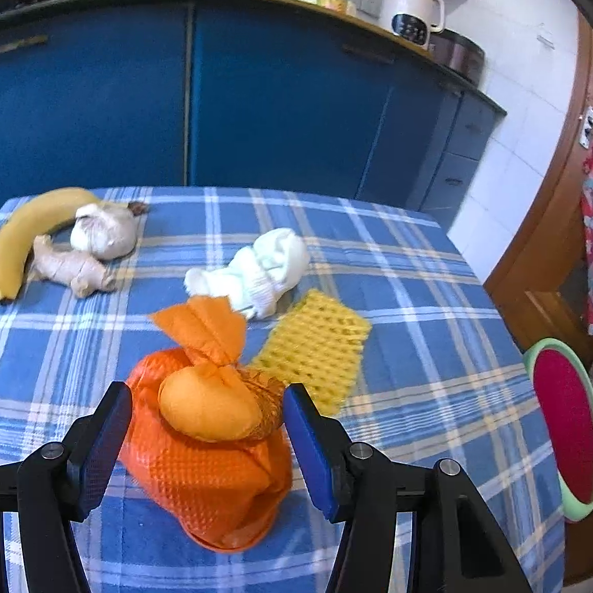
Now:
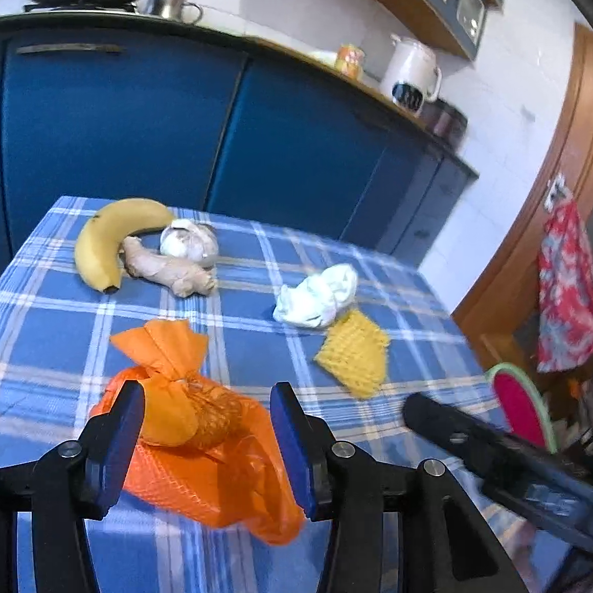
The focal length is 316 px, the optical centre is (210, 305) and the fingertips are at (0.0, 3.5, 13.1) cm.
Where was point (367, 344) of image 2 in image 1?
[333, 338]
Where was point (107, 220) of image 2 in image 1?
[15, 222]
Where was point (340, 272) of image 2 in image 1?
[271, 241]
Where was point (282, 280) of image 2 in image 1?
[222, 257]
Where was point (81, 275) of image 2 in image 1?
out of view
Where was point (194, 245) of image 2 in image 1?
[96, 234]
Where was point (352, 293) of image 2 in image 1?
[293, 268]
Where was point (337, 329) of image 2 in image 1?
[288, 319]
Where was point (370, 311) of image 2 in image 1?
[356, 285]
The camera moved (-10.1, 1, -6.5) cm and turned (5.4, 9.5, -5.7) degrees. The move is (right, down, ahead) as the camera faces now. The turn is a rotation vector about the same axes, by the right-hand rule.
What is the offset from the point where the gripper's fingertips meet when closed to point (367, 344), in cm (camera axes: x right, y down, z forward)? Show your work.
Match in image 1: (333, 338)
Lens distortion: too large to triangulate
Depth ≈ 25.0 cm
Right of the camera ≈ 13.7 cm
Down from the camera ≈ 3.4 cm
From the fingertips = (right, down, depth) − fingertips = (13.7, 3.4, 25.0) − (0.0, 3.5, 13.1) = (13.7, -0.1, 11.9) cm
Between the fingers? no
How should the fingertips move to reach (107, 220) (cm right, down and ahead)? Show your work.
Match in image 1: (15, 222)
Lens distortion: too large to triangulate
Depth ≈ 26.5 cm
Right of the camera ≈ -9.2 cm
Down from the camera ≈ -7.7 cm
From the fingertips = (right, down, depth) − fingertips = (-9.2, -7.7, 26.5) − (0.0, 3.5, 13.1) = (-9.2, -11.2, 13.4) cm
Between the fingers? no
